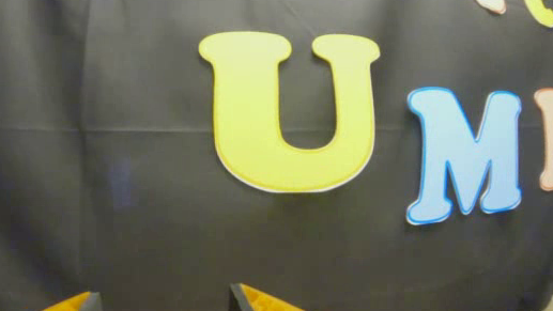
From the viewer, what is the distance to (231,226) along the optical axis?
582 mm

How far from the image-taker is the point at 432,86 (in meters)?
0.685

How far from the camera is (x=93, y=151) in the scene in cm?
53.2

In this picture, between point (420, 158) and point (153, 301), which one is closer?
point (153, 301)

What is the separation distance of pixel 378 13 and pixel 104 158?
2.163 feet

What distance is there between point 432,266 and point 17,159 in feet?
2.911

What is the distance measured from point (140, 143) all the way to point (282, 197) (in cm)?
27.2

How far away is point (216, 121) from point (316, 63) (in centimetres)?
23.1

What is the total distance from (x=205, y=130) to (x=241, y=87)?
108mm

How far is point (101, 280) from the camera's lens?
1.745 ft

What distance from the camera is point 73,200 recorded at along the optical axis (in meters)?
0.518

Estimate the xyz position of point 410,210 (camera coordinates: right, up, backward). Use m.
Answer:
(0.282, -0.126, -0.660)

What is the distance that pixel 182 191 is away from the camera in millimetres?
563

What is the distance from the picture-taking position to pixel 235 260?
58.6 centimetres

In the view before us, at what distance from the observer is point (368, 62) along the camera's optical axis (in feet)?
2.083

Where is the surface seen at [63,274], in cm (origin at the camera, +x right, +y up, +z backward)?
(-37.6, -26.8, -51.4)

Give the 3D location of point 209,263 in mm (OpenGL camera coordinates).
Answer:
(-109, -220, -576)

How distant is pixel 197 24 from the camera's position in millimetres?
594

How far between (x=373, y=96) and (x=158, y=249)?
1.693ft

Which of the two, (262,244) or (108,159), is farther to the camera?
(262,244)

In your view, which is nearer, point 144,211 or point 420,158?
point 144,211
